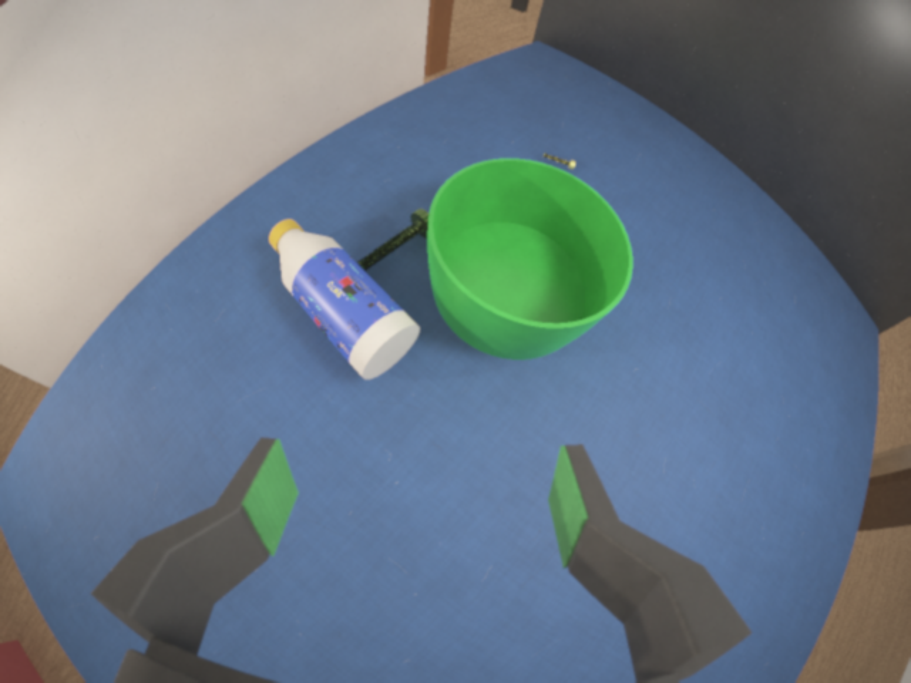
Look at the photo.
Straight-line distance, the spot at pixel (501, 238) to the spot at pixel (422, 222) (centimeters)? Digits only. 7.8
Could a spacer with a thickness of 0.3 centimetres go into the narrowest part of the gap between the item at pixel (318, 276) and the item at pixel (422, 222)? Yes
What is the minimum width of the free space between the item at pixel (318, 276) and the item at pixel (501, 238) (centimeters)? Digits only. 2.5
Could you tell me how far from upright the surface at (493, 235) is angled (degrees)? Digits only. 90
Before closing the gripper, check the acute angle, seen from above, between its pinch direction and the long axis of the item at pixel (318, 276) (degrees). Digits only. 45
